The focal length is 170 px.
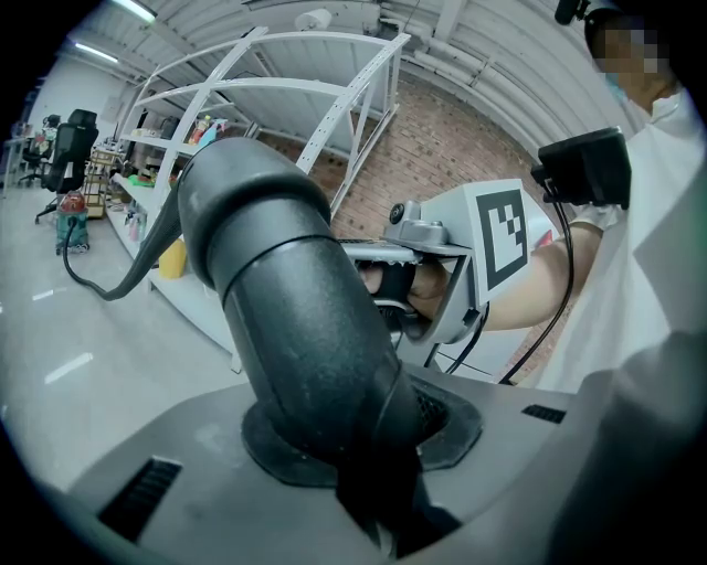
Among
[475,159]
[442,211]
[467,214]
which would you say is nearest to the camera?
[467,214]

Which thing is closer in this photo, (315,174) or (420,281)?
(420,281)

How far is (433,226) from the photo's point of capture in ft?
0.309

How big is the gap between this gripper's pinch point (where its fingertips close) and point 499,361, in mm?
1075

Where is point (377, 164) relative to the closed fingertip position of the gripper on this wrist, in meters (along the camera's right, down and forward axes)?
(0.145, -0.926, 0.978)

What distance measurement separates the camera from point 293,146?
1085mm

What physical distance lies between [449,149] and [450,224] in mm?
1518

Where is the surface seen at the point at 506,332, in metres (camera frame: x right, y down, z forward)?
(0.765, 0.260, 0.663)

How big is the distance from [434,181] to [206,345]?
6.316ft

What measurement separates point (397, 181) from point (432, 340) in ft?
4.287

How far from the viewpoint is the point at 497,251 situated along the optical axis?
84 millimetres

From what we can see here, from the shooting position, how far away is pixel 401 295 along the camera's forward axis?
111 mm

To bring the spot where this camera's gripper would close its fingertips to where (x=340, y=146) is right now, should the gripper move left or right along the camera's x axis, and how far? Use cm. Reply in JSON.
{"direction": "left", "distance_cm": 11.6}

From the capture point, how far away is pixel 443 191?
3.591 ft

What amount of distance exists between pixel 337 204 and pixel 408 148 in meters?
0.712

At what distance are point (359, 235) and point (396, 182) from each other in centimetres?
48.5

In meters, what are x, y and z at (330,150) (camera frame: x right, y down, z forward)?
(-0.183, -0.936, 0.999)

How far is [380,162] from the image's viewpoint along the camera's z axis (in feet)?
3.551

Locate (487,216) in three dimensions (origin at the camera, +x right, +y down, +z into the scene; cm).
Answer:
(7.6, -3.8, 7.9)

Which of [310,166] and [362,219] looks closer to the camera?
[310,166]

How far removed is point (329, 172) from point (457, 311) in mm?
1367

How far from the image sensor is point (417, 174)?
3.556 feet

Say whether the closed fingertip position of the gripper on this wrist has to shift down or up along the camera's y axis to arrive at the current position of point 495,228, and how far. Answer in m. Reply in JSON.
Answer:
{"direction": "up", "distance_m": 0.086}

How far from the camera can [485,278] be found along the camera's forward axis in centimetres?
8.4

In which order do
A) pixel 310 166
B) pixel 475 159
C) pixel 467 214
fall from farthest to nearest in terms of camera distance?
pixel 475 159 → pixel 310 166 → pixel 467 214

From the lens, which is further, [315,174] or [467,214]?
[315,174]

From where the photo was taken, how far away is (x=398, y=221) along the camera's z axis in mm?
133
